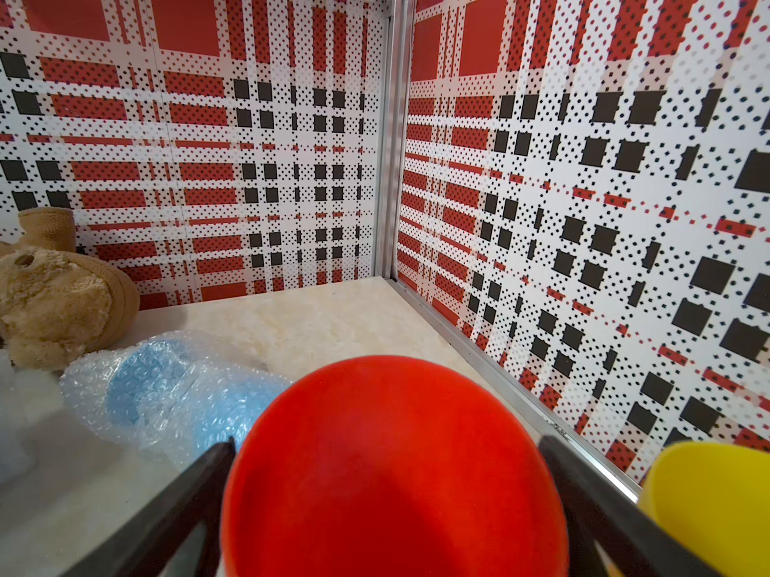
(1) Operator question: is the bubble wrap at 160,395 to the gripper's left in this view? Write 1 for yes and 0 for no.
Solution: 1
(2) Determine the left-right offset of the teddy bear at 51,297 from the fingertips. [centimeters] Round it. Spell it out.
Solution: left: thirty-two centimetres
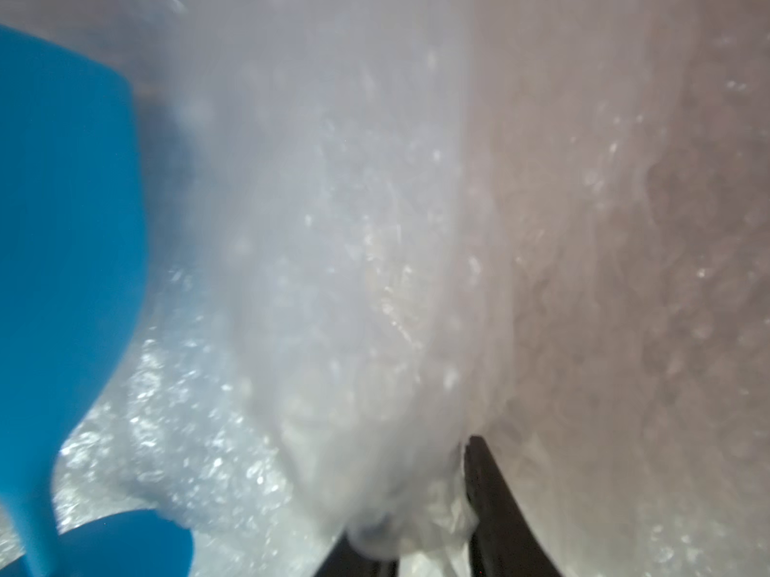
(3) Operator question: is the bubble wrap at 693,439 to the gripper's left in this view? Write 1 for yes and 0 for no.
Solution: 0
